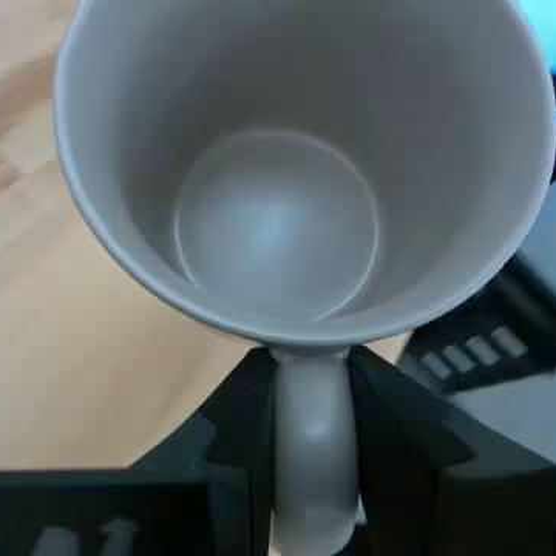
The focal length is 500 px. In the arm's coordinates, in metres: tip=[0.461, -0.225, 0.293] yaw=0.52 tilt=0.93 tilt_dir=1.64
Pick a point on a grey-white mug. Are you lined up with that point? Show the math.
Grey-white mug: at (303, 161)
Going straight down, the gripper lands at: (307, 370)
Gap right in the picture: about 0.006 m
Gap up in the picture: about 0.065 m
Picture right, in the arm's axes = (cos(yaw), sin(yaw)) = (cos(0.52), sin(0.52)) = (0.868, 0.497)
Picture up, in the arm's axes = (-sin(yaw), cos(yaw)) = (-0.497, 0.868)
Move = gap right * picture right + gap up * picture up = 0.006 * (0.868, 0.497) + 0.065 * (-0.497, 0.868) = (-0.027, 0.059) m
Goal = tip + move = (0.461, -0.225) + (-0.027, 0.059) = (0.434, -0.166) m
Distance to move = sqrt((-0.027)^2 + 0.059^2) = 0.065 m
Lined up (within 0.02 m)? 0.065 >= 0.02, so no
